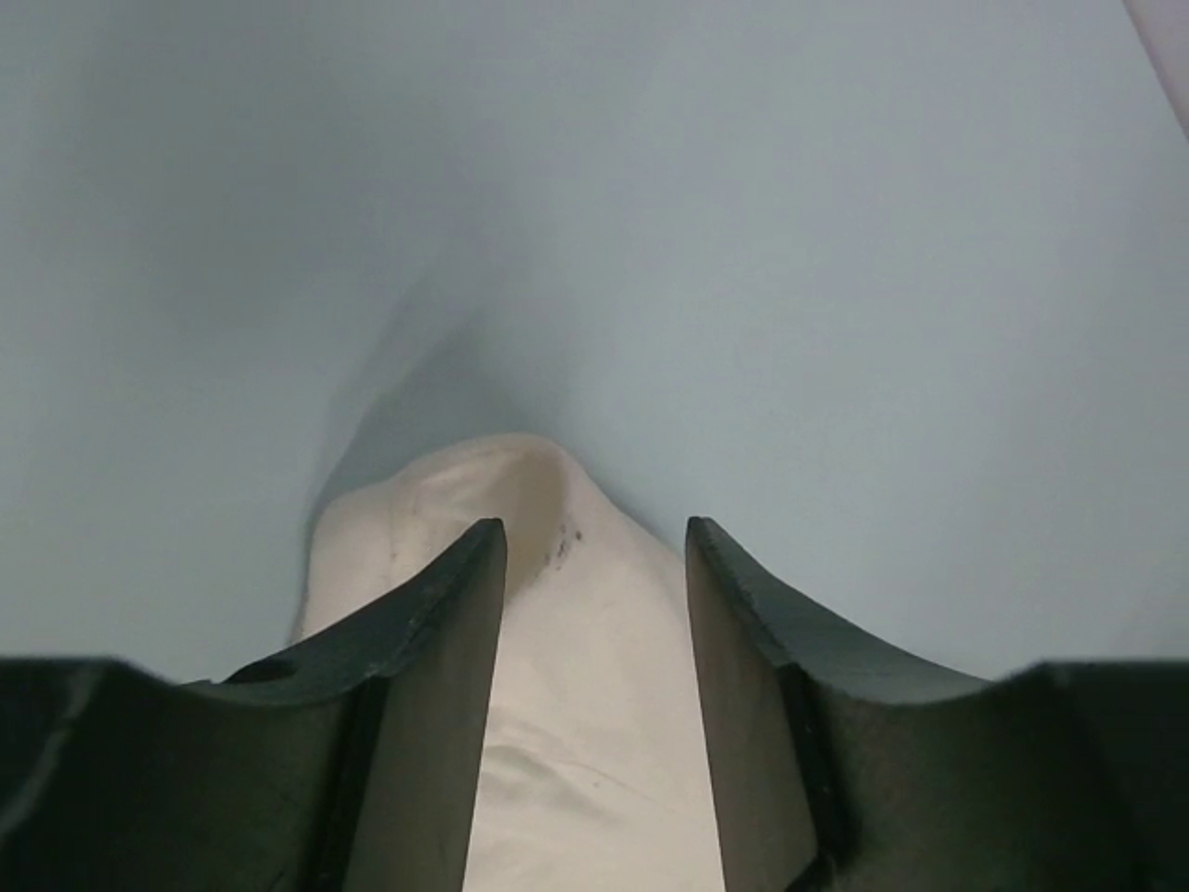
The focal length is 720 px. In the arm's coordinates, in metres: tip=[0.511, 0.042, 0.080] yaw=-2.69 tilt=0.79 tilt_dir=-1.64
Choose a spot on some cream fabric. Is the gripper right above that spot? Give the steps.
Cream fabric: pixel (591, 775)
Spot straight below the gripper: (507, 480)
Error right in the picture ≈ 0.025 m
Error up in the picture ≈ -0.103 m
Picture right, in the arm's axes = (cos(yaw), sin(yaw)) = (cos(-2.69), sin(-2.69)) = (-0.900, -0.436)
Picture up, in the arm's axes = (-sin(yaw), cos(yaw)) = (0.436, -0.900)
Move = error right × picture right + error up × picture up = 0.025 × (-0.900, -0.436) + (-0.103) × (0.436, -0.900) = (-0.067, 0.082) m
Goal = tip + move = (0.511, 0.042) + (-0.067, 0.082) = (0.444, 0.124) m
Length of the move = √((-0.067)² + 0.082²) = 0.106 m
Lined up (within 0.02 m)? 0.106 ≥ 0.02, so no
